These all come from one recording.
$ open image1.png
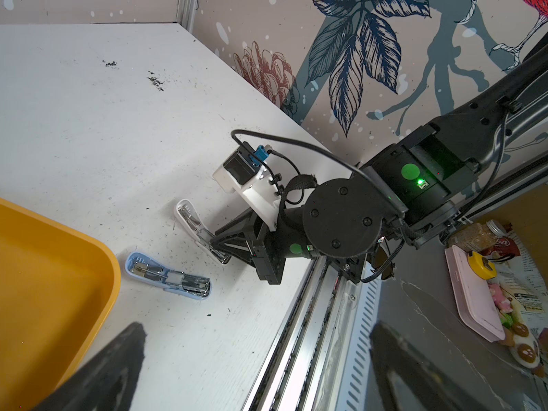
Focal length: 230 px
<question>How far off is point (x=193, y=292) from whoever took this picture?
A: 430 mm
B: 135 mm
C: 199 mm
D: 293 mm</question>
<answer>D</answer>
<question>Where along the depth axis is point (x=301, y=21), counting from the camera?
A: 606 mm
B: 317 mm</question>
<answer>A</answer>
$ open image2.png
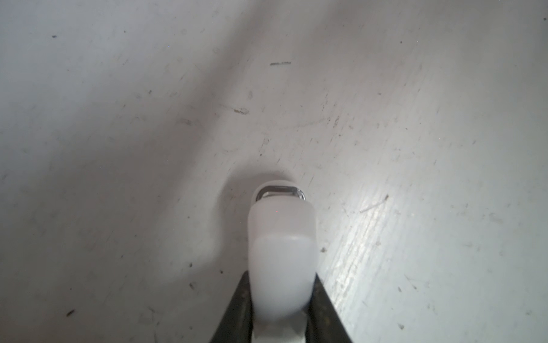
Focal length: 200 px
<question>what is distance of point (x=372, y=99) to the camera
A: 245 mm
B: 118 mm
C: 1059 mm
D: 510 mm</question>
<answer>B</answer>
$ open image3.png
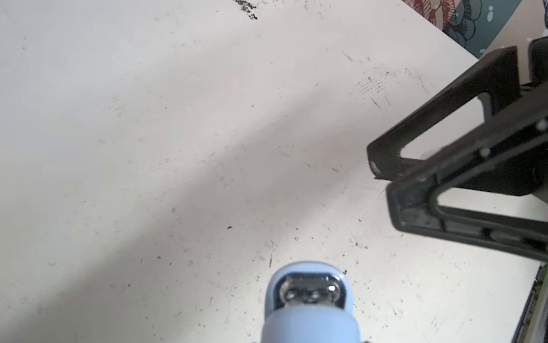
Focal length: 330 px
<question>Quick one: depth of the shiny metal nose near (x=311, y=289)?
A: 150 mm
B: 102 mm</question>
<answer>B</answer>
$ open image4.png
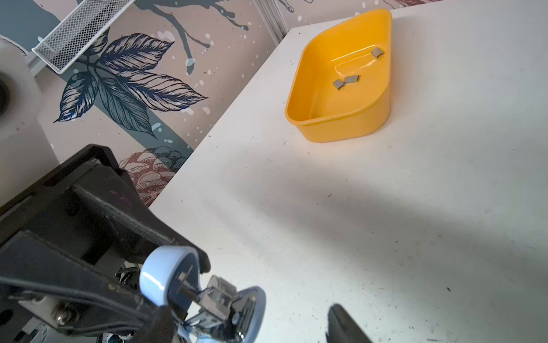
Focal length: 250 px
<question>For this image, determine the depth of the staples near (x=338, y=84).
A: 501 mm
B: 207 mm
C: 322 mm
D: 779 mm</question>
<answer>A</answer>
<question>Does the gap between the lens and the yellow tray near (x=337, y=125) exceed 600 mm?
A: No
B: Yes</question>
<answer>A</answer>
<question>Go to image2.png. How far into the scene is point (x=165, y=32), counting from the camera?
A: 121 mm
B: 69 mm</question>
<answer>A</answer>
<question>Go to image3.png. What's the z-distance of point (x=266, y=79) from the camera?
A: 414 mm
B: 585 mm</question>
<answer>A</answer>
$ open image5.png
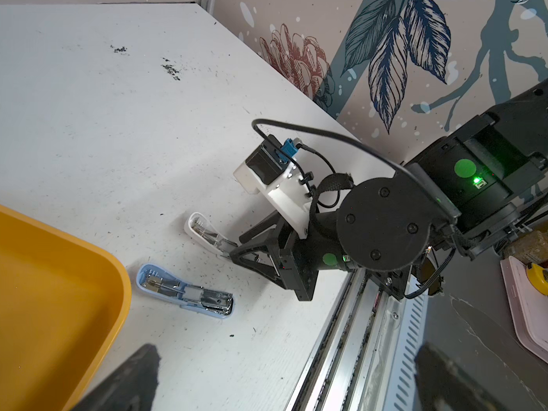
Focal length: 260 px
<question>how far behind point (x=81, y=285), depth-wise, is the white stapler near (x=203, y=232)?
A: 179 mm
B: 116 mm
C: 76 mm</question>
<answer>C</answer>
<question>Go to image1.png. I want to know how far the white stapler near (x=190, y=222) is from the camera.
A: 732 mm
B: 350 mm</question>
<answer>B</answer>
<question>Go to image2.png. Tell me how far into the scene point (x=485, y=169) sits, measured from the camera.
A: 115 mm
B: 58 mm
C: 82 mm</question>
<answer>A</answer>
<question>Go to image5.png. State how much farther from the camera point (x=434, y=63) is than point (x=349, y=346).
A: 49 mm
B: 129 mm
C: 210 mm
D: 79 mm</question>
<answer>C</answer>
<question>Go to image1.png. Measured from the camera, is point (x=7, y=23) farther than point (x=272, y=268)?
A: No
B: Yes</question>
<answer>B</answer>
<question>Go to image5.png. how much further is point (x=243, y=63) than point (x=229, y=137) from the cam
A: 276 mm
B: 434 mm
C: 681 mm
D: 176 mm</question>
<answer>D</answer>
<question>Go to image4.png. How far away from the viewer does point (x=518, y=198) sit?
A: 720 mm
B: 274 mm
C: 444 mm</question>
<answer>B</answer>
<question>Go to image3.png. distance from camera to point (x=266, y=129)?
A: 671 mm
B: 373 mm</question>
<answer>B</answer>
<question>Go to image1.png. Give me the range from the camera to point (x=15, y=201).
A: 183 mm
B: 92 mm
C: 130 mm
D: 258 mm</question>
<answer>D</answer>
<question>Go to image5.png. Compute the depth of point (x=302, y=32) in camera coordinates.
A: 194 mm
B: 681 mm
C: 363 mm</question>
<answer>B</answer>
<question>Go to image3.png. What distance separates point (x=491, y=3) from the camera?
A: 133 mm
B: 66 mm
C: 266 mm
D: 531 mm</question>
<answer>D</answer>
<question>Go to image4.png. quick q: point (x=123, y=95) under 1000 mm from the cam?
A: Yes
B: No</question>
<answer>A</answer>
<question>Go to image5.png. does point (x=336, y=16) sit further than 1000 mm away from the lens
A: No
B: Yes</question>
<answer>A</answer>
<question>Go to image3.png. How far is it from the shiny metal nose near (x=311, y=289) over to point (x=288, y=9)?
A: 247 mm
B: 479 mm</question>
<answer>B</answer>
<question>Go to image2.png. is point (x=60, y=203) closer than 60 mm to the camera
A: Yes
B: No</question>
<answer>B</answer>
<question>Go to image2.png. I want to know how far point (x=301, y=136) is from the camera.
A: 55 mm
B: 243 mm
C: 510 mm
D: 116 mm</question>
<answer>D</answer>
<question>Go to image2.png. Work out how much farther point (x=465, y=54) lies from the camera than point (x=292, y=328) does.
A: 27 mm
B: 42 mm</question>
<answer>B</answer>
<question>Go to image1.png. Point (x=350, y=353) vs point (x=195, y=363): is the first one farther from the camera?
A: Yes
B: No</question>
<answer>A</answer>
